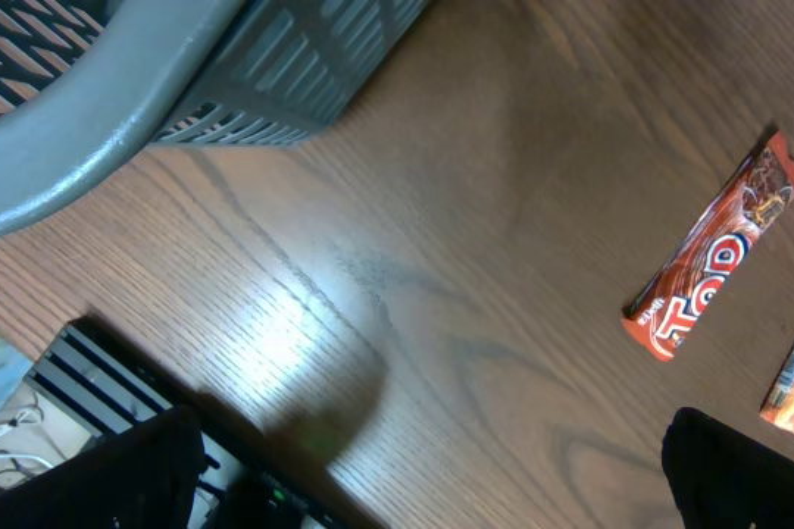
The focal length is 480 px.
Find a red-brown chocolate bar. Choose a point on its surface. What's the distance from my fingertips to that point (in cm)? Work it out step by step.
Where the fingertips would meet: at (427, 434), depth: about 9.5 cm
Red-brown chocolate bar: at (766, 184), depth: about 35.2 cm
Ahead = object depth - fingertip depth = 35.2 - 9.5 = 25.7 cm
Right of the fingertips: about 25.0 cm
Down from the fingertips: about -9.4 cm
Straight-line distance = sqrt(ahead^2 + right^2 + down^2) = sqrt(25.7^2 + 25.0^2 + (-9.4)^2) = 37.1 cm
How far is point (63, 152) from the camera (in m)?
0.093
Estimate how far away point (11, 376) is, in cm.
38.1
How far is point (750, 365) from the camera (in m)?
0.379
